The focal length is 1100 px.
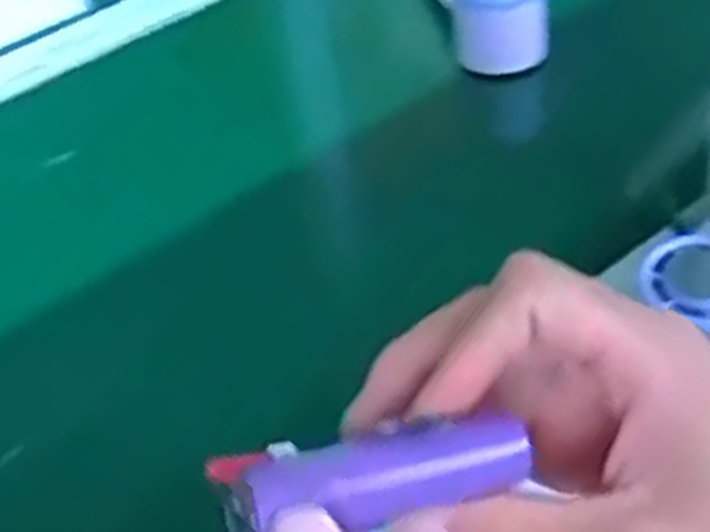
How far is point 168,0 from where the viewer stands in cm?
81.9

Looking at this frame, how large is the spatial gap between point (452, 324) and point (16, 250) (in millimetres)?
598

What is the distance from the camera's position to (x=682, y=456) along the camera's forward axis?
9.49 inches

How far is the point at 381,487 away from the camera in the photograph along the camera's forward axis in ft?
0.806

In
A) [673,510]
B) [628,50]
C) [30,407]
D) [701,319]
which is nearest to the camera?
[673,510]

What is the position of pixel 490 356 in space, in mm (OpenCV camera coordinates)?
(31, 21, 251)

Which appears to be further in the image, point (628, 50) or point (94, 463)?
point (94, 463)

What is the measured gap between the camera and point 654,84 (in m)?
0.724

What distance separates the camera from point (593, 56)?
72.6 centimetres

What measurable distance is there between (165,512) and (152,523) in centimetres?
1.4

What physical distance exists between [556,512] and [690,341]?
0.162 feet

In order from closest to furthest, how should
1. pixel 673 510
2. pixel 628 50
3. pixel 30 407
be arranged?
1. pixel 673 510
2. pixel 628 50
3. pixel 30 407

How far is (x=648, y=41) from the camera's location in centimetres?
72.1

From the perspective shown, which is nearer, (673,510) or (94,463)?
(673,510)

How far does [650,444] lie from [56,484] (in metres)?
0.638

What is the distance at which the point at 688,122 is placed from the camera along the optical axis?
0.718 metres

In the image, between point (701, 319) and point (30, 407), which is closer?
point (701, 319)

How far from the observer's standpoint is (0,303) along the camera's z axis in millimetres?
798

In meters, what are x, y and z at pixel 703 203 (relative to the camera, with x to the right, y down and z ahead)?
(0.182, -0.033, 0.564)

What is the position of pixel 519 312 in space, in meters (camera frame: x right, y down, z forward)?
(0.037, 0.010, 0.247)

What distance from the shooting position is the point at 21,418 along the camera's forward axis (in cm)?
80.2

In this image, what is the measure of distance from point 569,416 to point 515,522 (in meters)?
0.036

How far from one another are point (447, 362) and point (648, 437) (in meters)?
0.049
